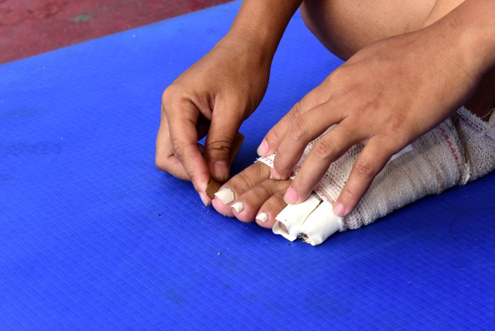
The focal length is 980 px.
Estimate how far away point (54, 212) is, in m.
0.983
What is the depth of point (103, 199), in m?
0.998
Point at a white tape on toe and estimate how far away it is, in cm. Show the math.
Location: (294, 217)
Opposite edges: (276, 233), (317, 196)
Size in pixels = √((317 − 276)² + (233 − 196)²) = 55 px
Physical size ≈ 5.2 cm
Depth = focal length × physical size / size in pixels = 980 × 5.2 / 55 = 92.7 cm
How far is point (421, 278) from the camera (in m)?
0.884
